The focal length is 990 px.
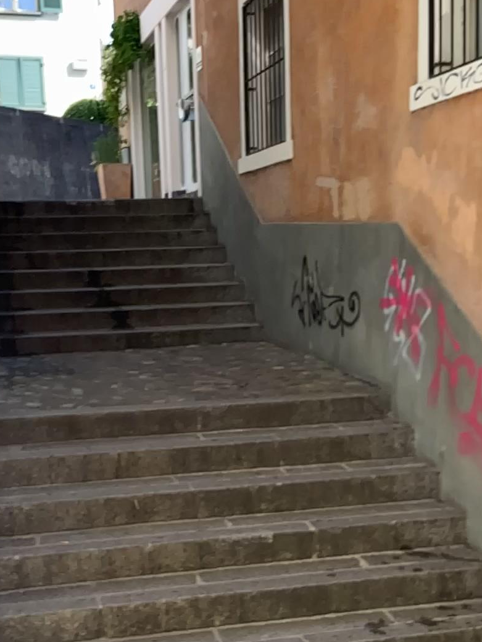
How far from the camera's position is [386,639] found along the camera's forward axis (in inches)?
171

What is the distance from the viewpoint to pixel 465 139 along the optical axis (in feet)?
16.4

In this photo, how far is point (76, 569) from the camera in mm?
4477

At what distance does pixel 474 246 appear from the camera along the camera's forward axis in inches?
193

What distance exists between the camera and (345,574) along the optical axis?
4626 mm

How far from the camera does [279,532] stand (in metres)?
4.85

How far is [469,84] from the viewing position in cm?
495
